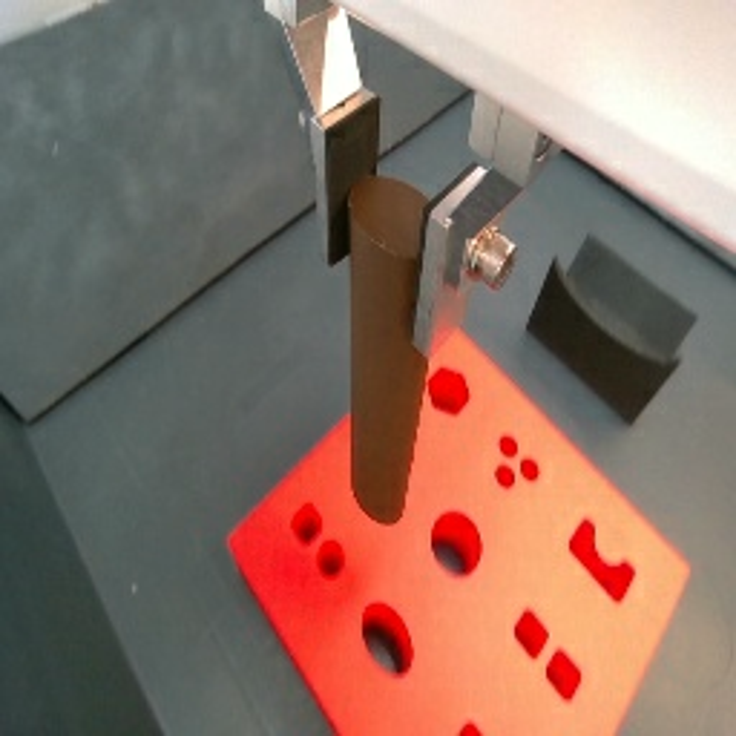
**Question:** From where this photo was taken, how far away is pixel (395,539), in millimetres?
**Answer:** about 309 millimetres

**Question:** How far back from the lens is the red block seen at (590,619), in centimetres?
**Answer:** about 29.0 centimetres

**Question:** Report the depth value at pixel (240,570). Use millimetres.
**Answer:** about 319 millimetres

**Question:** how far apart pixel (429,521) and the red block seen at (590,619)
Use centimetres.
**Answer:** about 11.2 centimetres

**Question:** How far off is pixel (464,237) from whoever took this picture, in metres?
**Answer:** about 0.118 metres

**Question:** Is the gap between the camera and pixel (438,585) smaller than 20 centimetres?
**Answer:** nope

